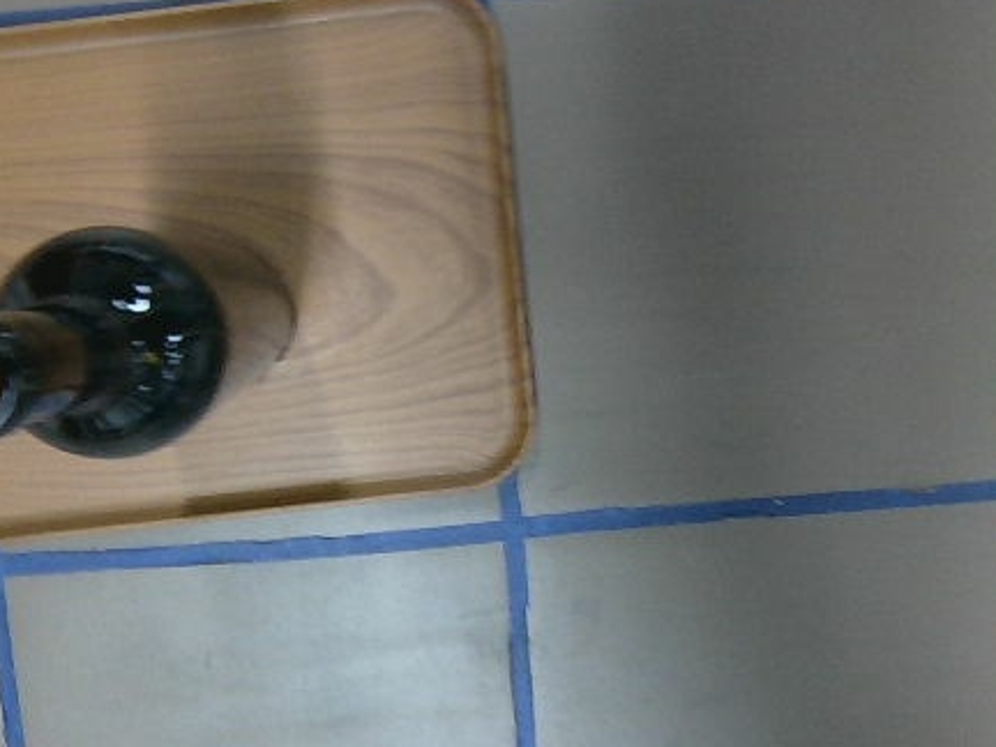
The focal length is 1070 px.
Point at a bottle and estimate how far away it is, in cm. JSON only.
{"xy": [97, 351], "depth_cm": 27.9}
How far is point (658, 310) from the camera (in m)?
0.481
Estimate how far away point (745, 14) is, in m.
0.463
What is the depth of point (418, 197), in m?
0.471
